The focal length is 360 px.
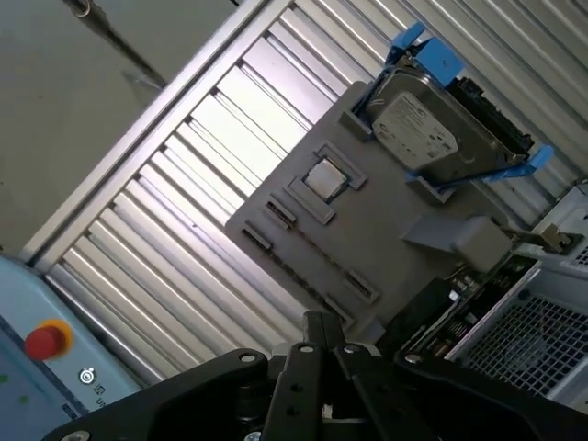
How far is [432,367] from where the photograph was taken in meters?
0.10

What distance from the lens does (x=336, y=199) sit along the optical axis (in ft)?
1.21

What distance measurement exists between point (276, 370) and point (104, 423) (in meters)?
0.05

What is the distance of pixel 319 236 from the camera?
1.211 ft

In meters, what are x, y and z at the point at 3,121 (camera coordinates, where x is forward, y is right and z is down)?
(1.159, -0.941, -0.333)

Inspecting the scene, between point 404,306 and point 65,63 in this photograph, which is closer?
point 404,306

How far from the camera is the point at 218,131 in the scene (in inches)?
14.66

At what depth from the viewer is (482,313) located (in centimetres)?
33.2

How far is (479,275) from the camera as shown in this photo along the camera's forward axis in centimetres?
30.3

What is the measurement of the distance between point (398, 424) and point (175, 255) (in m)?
0.34

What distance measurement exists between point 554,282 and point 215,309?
310mm

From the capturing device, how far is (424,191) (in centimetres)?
34.4

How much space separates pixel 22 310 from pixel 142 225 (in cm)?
13.7

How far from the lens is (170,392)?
0.292 feet

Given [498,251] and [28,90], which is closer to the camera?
[498,251]

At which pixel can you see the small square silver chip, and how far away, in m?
(323,179), 0.360 m

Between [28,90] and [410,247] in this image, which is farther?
[28,90]

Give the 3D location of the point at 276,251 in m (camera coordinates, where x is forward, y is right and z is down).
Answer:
(0.369, -0.019, 0.027)

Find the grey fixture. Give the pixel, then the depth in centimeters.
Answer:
(367, 239), 37.0 centimeters
